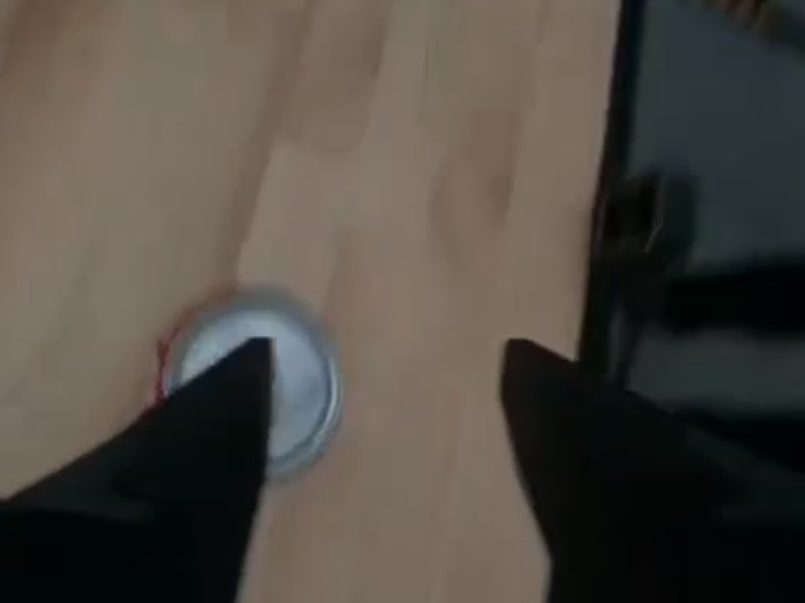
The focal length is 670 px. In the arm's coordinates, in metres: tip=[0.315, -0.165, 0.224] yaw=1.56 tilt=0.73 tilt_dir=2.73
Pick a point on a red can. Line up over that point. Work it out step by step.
Red can: at (300, 383)
Going straight down, the gripper lands at: (196, 438)
Gap right in the image ≈ 0.014 m
Gap up in the image ≈ 0.011 m
Image right, in the arm's axes = (cos(yaw), sin(yaw)) = (cos(1.56), sin(1.56)) = (0.011, 1.000)
Image up, in the arm's axes = (-sin(yaw), cos(yaw)) = (-1.000, 0.011)
Move = gap right · image right + gap up · image up = 0.014 · (0.011, 1.000) + 0.011 · (-1.000, 0.011) = (-0.011, 0.014) m
Target = tip + move = (0.315, -0.165) + (-0.011, 0.014) = (0.304, -0.151) m
Distance to move = √((-0.011)² + 0.014²) = 0.018 m
Lined up before the move (within 0.02 m)? 0.018 < 0.02, so yes
